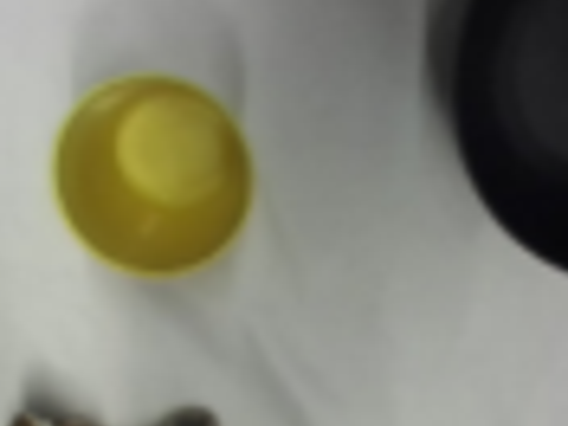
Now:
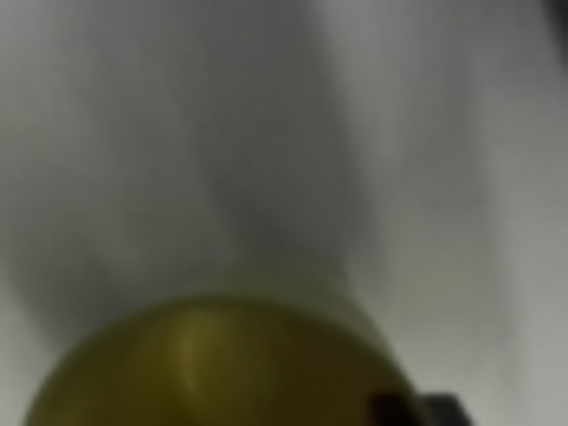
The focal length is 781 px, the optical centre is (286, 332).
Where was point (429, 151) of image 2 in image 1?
[343, 108]
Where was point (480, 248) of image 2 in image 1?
[357, 172]
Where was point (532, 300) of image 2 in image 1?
[378, 212]
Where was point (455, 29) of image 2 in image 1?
[376, 46]
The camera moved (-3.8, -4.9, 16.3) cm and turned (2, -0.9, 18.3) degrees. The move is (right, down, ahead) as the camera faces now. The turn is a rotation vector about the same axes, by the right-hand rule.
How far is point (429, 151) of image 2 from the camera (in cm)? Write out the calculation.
Same point in image 1: (343, 108)
Lens distortion: small
Without the rotation = (343, 108) rotated by (-2, 0.9, -18.3) degrees = (286, 128)
Parallax in x = 286 - 429 = -143 px
Pixels from centre = 286 - 286 = 0 px
Depth = (focal length * move right - pixels from centre * move ahead) / parallax = (781 * (-3.8) - 0 * 16.3) / (-143) = (-2967.8 - 0) / (-143) = -2967.8 / (-143) = 20.8 cm
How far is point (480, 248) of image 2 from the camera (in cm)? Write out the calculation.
Same point in image 1: (357, 172)
Lens distortion: small
Without the rotation = (357, 172) rotated by (-2, 0.9, -18.3) degrees = (319, 184)
Parallax in x = 319 - 480 = -161 px
Pixels from centre = 319 - 286 = 33 px
Depth = (focal length * move right - pixels from centre * move ahead) / parallax = (781 * (-3.8) - 33 * 16.3) / (-161) = (-2967.8 - 537.9) / (-161) = -3505.7 / (-161) = 21.8 cm
